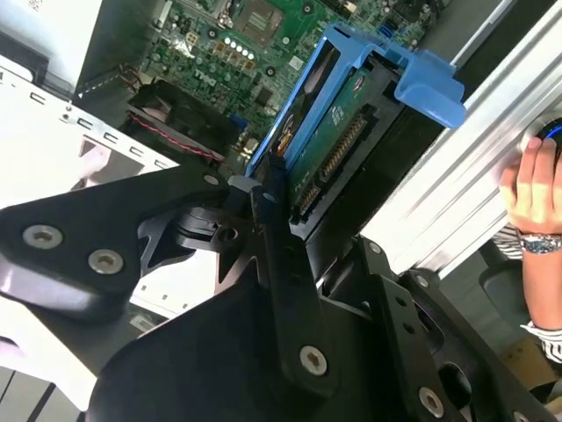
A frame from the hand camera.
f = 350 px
Quick one: the point at [374, 230] nearer the lens than the point at [257, 16]?
Options: No | Yes
No
Between the point at [21, 33] and the point at [131, 82], which is at greater depth?
Options: the point at [21, 33] | the point at [131, 82]
the point at [131, 82]
How far is the point at [270, 20] from me, looking through this camera?
Options: 797 millimetres | 369 millimetres
369 millimetres
What depth would a depth sensor at the camera report for the point at [274, 164]?
Options: 31 millimetres | 151 millimetres | 14 millimetres | 69 millimetres
151 millimetres
The point at [127, 236] closer than 60 millimetres to the lens?
Options: No | Yes
No
